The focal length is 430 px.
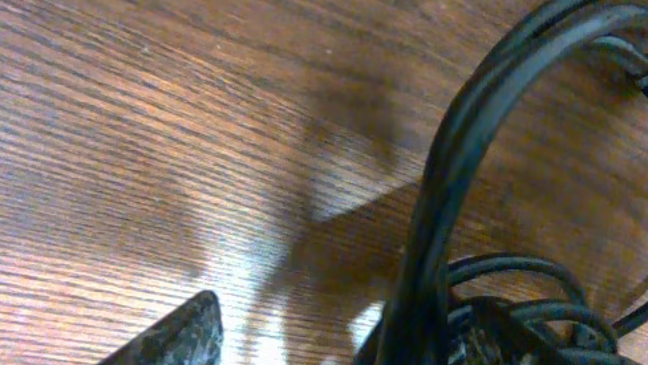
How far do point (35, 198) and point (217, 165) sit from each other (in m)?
0.036

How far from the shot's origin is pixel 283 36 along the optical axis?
0.304 ft

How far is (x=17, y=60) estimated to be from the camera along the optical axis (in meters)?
0.081

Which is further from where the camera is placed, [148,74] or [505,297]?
[505,297]

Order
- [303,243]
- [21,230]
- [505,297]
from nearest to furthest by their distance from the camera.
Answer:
[21,230], [303,243], [505,297]

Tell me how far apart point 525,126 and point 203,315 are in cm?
9.7

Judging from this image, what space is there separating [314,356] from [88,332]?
0.059m

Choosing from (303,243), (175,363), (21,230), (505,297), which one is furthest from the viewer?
(505,297)

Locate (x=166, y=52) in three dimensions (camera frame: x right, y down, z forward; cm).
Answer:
(-3.1, -2.6, 8.8)

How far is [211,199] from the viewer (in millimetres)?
102

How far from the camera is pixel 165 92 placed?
0.296 feet

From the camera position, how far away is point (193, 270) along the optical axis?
0.350 ft

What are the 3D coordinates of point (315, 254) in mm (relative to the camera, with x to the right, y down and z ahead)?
(-2, 19, 115)

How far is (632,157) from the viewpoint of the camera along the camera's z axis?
13.7cm

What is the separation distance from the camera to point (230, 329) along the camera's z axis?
0.382 ft

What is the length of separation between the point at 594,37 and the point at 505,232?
61mm

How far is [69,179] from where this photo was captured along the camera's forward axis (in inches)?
3.61

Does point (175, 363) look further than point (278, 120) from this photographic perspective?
No

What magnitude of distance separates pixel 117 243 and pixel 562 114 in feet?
0.404

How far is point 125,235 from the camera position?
99mm

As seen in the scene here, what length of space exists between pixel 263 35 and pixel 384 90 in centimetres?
3.1

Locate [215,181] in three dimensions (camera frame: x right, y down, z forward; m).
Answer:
(-0.024, 0.000, 0.100)
